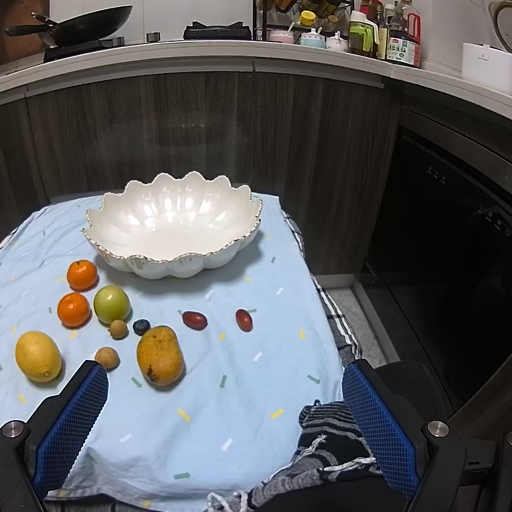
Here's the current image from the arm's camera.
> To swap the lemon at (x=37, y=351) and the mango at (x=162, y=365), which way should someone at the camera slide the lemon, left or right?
Right.
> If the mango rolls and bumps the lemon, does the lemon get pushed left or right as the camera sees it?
Left.
